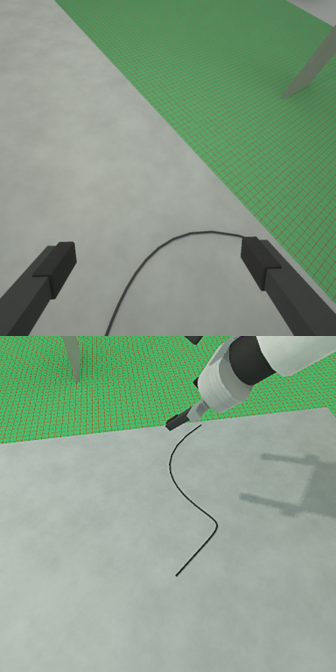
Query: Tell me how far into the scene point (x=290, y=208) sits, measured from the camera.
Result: Roughly 143 cm from the viewpoint.
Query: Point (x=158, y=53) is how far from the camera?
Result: I'd estimate 218 cm.
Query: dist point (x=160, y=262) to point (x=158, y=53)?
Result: It comes to 233 cm.
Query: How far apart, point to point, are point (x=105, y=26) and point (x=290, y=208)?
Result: Straight line: 262 cm.
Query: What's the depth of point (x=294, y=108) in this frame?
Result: Its depth is about 203 cm.
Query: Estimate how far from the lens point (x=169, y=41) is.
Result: Close to 234 cm.
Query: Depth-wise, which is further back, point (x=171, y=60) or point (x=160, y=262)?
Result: Point (x=171, y=60) is further away.
